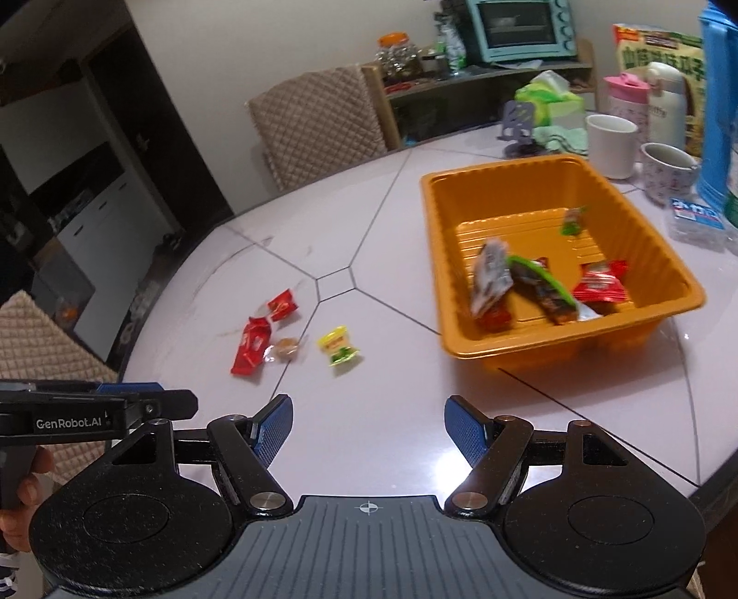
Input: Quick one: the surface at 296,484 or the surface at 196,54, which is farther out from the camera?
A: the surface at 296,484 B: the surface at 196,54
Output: B
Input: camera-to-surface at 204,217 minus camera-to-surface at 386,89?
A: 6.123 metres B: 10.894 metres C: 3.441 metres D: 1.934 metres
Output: D
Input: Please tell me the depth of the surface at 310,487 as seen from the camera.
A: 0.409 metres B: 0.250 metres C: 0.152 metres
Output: B
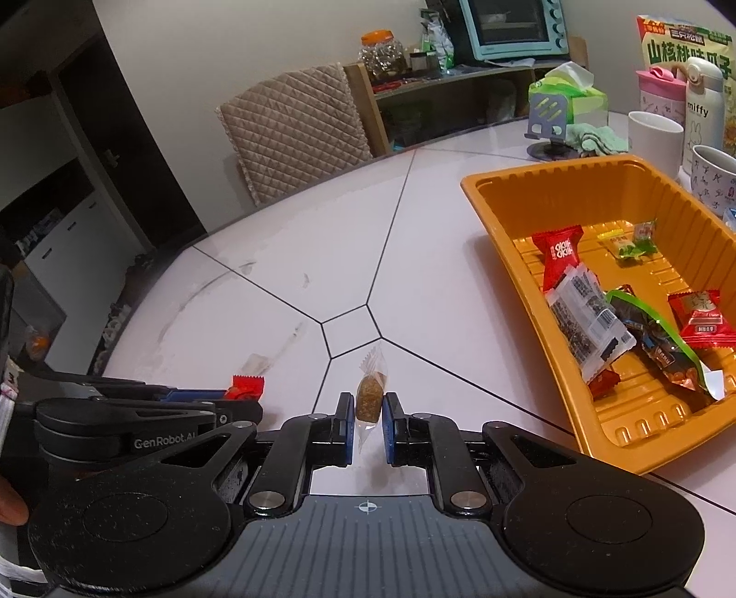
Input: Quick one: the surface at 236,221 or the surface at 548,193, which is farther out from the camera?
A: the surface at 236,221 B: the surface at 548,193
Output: A
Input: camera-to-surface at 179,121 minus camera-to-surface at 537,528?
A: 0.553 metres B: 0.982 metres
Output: B
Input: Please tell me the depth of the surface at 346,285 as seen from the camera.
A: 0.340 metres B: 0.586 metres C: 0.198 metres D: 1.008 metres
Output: A
